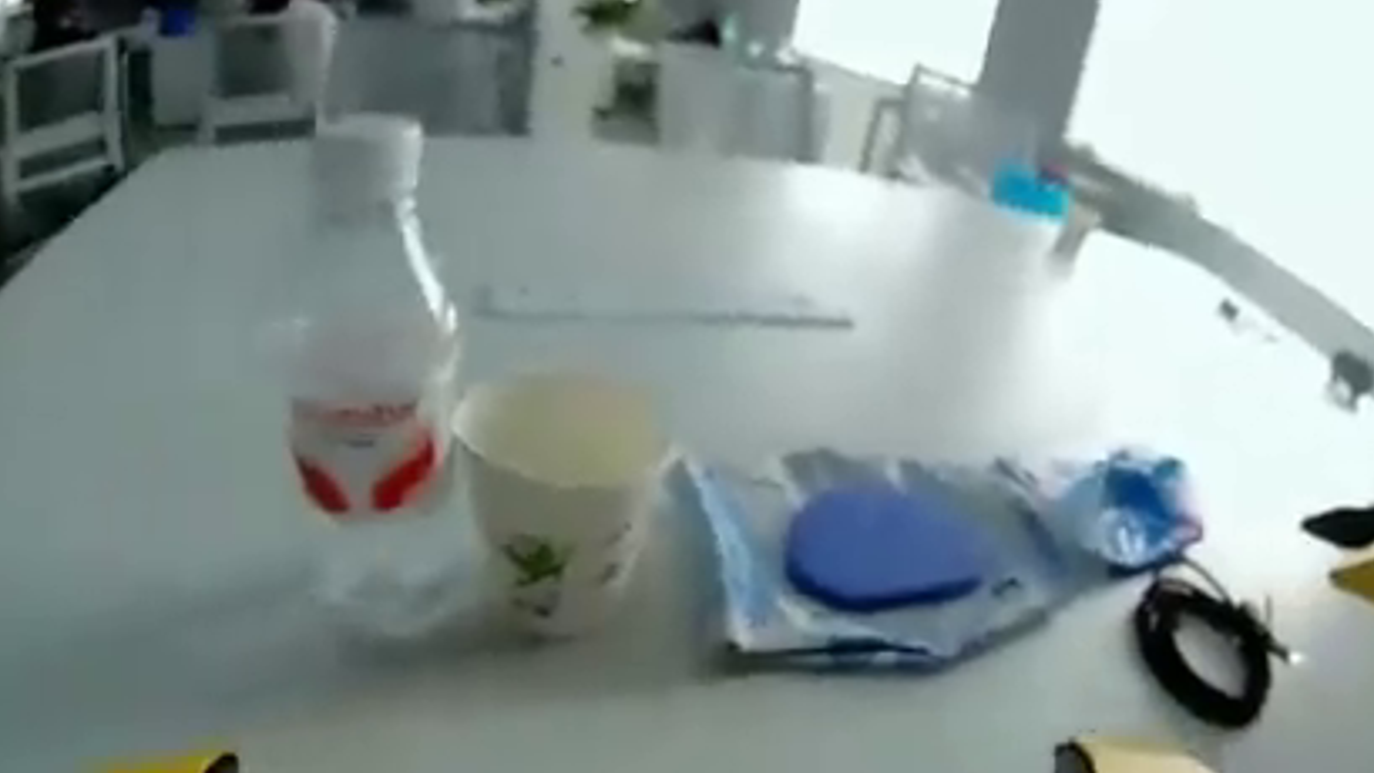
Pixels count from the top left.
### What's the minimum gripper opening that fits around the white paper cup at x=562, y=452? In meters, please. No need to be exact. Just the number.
0.06

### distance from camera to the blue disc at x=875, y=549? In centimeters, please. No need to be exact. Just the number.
31

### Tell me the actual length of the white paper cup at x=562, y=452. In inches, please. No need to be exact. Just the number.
4

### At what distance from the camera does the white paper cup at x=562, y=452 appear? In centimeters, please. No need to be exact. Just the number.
26

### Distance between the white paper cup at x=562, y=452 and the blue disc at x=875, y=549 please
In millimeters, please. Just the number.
154

